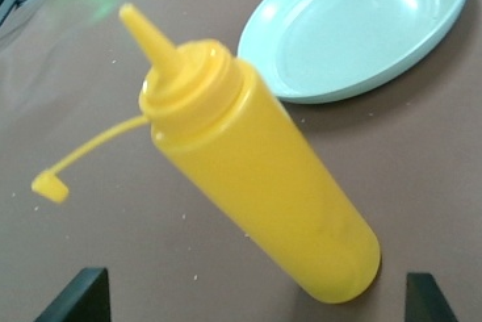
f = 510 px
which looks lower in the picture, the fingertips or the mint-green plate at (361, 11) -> The fingertips.
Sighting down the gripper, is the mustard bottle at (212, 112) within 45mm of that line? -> No.
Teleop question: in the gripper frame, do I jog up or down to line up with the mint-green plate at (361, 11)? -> Up.
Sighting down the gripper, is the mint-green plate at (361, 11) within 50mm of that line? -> No.
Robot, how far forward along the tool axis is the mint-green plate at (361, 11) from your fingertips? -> 27.3cm.
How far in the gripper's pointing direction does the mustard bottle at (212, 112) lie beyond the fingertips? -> 1.7cm.
